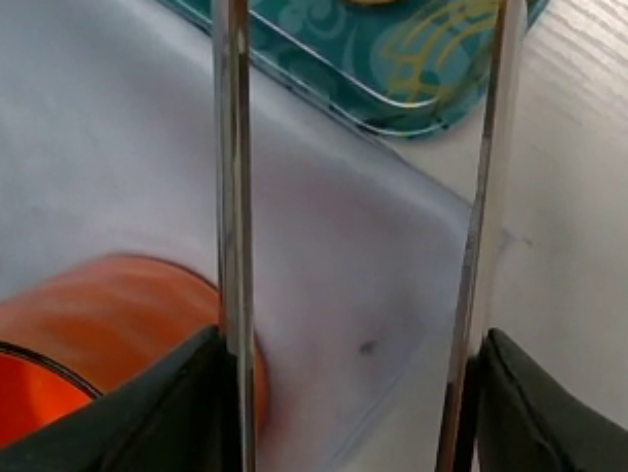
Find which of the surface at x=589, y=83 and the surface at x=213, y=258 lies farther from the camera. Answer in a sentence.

Checking the surface at x=589, y=83 against the surface at x=213, y=258, the farther from the camera turns out to be the surface at x=213, y=258.

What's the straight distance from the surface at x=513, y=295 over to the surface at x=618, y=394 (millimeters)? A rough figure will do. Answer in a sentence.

A straight line from the surface at x=513, y=295 to the surface at x=618, y=394 would be 45mm long.

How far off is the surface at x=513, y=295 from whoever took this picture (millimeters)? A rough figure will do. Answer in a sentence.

From the viewpoint of this photo, the surface at x=513, y=295 is 234mm away.

